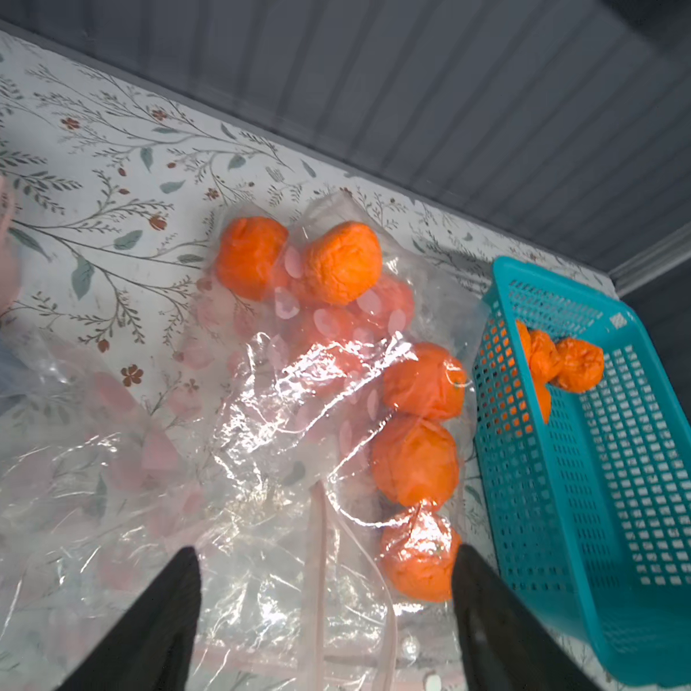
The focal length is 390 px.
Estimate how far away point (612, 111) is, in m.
0.53
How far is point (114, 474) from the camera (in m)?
0.27
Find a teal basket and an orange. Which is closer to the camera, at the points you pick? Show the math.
Teal basket: at (621, 555), depth ≈ 45.5 cm
Orange: at (345, 255), depth ≈ 29.6 cm
Comparison: 29.6 < 45.5
Answer: orange
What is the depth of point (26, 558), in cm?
23.5
